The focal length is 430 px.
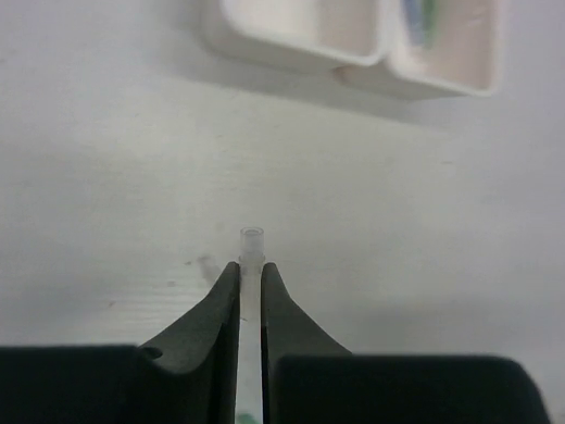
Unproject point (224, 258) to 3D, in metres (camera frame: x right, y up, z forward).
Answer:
(-0.037, -0.029, 0.267)

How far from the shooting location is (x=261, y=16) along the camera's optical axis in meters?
0.27

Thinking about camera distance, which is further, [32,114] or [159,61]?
[159,61]

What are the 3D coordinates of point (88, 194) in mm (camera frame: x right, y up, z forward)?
(-107, 10, 230)

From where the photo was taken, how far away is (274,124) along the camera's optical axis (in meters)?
0.28

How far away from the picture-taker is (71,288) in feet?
0.74

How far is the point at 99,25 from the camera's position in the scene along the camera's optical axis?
0.23 metres

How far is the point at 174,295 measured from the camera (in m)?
0.25

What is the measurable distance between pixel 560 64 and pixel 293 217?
13.10 inches

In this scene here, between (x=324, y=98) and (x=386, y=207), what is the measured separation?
9.5 centimetres

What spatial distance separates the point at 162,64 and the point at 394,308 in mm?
241

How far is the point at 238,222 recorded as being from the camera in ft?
0.89

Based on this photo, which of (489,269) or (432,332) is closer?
(432,332)

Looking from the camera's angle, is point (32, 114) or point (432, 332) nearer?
point (32, 114)

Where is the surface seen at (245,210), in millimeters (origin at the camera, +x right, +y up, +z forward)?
(-24, 1, 273)

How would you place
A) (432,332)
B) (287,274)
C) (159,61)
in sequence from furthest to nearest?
(432,332)
(287,274)
(159,61)

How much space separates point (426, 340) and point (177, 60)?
0.930ft

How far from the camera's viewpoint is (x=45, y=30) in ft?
0.72

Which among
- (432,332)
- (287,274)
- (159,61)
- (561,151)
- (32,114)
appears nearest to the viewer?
(32,114)

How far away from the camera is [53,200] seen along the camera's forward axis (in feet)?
0.73

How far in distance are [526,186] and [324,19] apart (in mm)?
256

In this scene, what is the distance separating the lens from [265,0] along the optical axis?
0.27 metres

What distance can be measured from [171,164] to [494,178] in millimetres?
288
